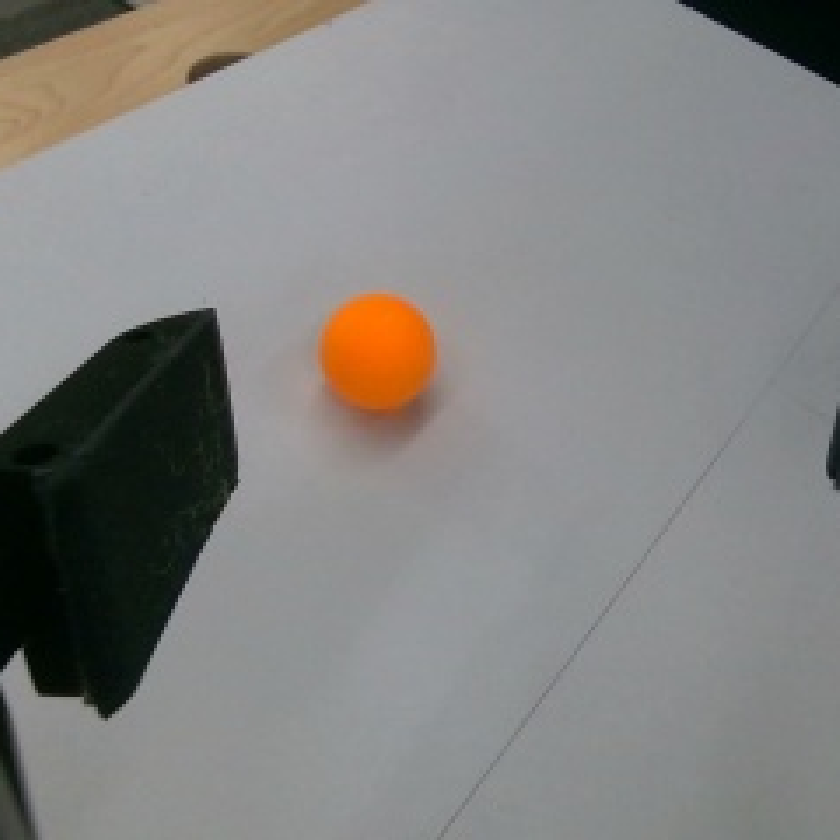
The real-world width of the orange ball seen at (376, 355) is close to 1.5 in.
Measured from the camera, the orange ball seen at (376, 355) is 9.8 in away.
